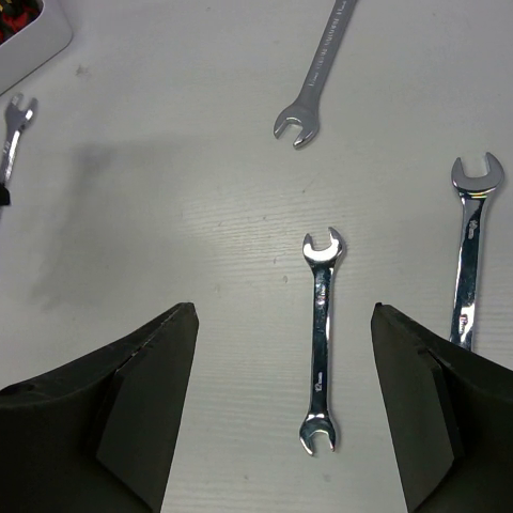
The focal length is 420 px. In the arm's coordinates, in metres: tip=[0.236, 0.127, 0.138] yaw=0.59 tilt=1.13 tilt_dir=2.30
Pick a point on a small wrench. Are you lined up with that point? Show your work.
Small wrench: at (322, 261)
Where the gripper would land if lowered straight down: (342, 338)
Offset right in the image ≈ -0.012 m
Offset up in the image ≈ 0.052 m
Image right, in the arm's axes = (cos(yaw), sin(yaw)) = (cos(0.59), sin(0.59)) = (0.831, 0.556)
Image up, in the arm's axes = (-sin(yaw), cos(yaw)) = (-0.556, 0.831)
Move = offset right * image right + offset up * image up = -0.012 * (0.831, 0.556) + 0.052 * (-0.556, 0.831) = (-0.039, 0.037) m
Goal = tip + move = (0.236, 0.127) + (-0.039, 0.037) = (0.197, 0.164) m
Distance to move = sqrt((-0.039)^2 + 0.037^2) = 0.054 m
Lined up (within 0.02 m)? 0.054 >= 0.02, so no
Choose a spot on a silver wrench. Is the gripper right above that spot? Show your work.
Silver wrench: at (300, 112)
Where the gripper would land if lowered straight down: (342, 338)
Offset right in the image ≈ -0.026 m
Offset up in the image ≈ 0.171 m
Image right, in the arm's axes = (cos(yaw), sin(yaw)) = (cos(0.59), sin(0.59)) = (0.831, 0.556)
Image up, in the arm's axes = (-sin(yaw), cos(yaw)) = (-0.556, 0.831)
Move = offset right * image right + offset up * image up = -0.026 * (0.831, 0.556) + 0.171 * (-0.556, 0.831) = (-0.117, 0.128) m
Goal = tip + move = (0.236, 0.127) + (-0.117, 0.128) = (0.119, 0.255) m
Distance to move = sqrt((-0.117)^2 + 0.128^2) = 0.173 m
Lined up (within 0.02 m)? 0.173 >= 0.02, so no
